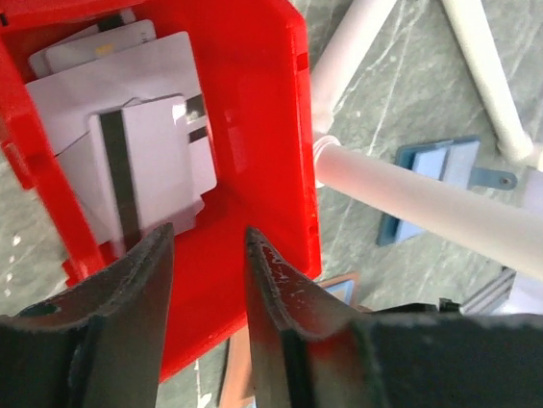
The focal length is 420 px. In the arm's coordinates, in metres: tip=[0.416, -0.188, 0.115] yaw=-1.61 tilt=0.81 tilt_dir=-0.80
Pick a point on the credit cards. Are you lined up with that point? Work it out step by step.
Credit cards: at (146, 135)
Going straight down, the gripper lands at: (114, 171)
Offset right in the picture ≈ 0.018 m
Offset up in the picture ≈ 0.018 m
Picture right, in the arm's axes = (cos(yaw), sin(yaw)) = (cos(-1.61), sin(-1.61)) = (-0.039, -0.999)
Picture up, in the arm's axes = (-sin(yaw), cos(yaw)) = (0.999, -0.039)
Move = offset right × picture right + offset up × picture up = 0.018 × (-0.039, -0.999) + 0.018 × (0.999, -0.039) = (0.017, -0.019) m
New position = tip + move = (0.416, -0.188) + (0.017, -0.019) = (0.433, -0.207) m
Distance to move = √(0.017² + (-0.019)²) = 0.025 m
Lined up (within 0.02 m)? 0.025 ≥ 0.02, so no
